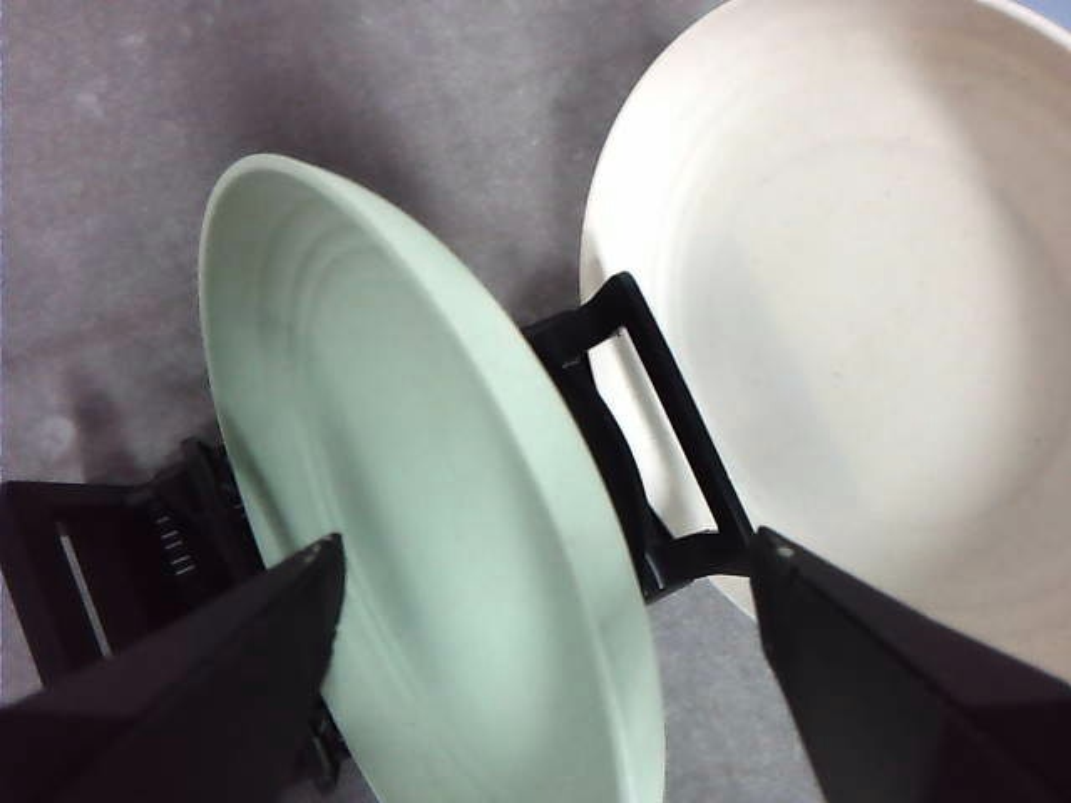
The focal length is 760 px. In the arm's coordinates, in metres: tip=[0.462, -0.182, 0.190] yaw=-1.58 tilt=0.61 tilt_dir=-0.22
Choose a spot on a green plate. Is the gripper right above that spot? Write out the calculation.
Green plate: pixel (392, 417)
Spot straight below the gripper: (547, 555)
Gap right in the picture: about -0.031 m
Gap up in the picture: about 0.038 m
Picture right, in the arm's axes = (cos(yaw), sin(yaw)) = (cos(-1.58), sin(-1.58)) = (-0.009, -1.000)
Picture up, in the arm's axes = (-sin(yaw), cos(yaw)) = (1.000, -0.009)
Move = gap right * picture right + gap up * picture up = -0.031 * (-0.009, -1.000) + 0.038 * (1.000, -0.009) = (0.038, 0.031) m
Target = tip + move = (0.462, -0.182) + (0.038, 0.031) = (0.500, -0.151) m
Length of the move = sqrt(0.038^2 + 0.031^2) = 0.049 m
Lined up (within 0.02 m)? 0.049 >= 0.02, so no
